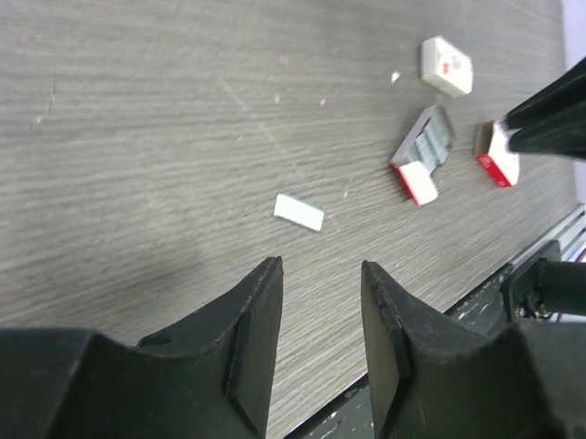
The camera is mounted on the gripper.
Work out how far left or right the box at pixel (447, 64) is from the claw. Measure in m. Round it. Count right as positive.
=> +0.10
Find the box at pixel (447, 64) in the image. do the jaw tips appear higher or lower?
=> lower
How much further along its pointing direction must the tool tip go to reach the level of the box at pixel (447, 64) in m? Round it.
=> 0.21
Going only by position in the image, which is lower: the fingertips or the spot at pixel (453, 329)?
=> the spot at pixel (453, 329)
